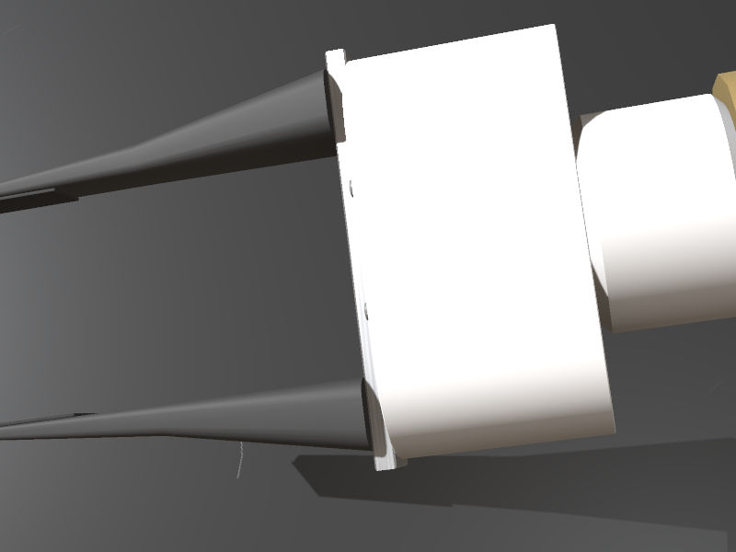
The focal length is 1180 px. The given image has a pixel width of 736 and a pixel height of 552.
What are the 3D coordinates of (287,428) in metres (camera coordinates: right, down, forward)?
(-0.022, 0.042, 0.323)

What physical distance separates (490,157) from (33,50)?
29.3 centimetres

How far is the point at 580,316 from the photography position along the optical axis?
300 mm

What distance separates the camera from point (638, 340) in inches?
19.94

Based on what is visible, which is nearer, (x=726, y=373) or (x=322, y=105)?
(x=322, y=105)

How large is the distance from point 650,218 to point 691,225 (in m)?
0.010

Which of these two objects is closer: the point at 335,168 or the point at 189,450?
the point at 189,450

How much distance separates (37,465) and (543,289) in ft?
0.808

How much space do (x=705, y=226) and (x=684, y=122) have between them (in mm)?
29

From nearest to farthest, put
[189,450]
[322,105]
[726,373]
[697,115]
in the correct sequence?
1. [697,115]
2. [322,105]
3. [189,450]
4. [726,373]

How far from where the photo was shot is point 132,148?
1.134 ft

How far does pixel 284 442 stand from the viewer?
325mm

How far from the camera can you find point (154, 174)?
34.9 centimetres

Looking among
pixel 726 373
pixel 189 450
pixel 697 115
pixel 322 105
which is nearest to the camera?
pixel 697 115

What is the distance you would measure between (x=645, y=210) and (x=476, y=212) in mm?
43

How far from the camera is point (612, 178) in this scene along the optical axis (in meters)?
0.297

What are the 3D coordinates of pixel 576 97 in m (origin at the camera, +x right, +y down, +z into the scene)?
(0.097, -0.083, 0.547)

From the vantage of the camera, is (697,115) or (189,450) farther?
(189,450)

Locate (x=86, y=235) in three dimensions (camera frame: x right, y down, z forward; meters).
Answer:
(-0.119, -0.017, 0.498)

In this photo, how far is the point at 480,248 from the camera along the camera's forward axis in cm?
30.7

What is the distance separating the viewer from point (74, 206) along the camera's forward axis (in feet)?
1.648

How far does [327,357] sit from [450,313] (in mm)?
188

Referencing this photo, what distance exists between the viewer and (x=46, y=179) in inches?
13.79
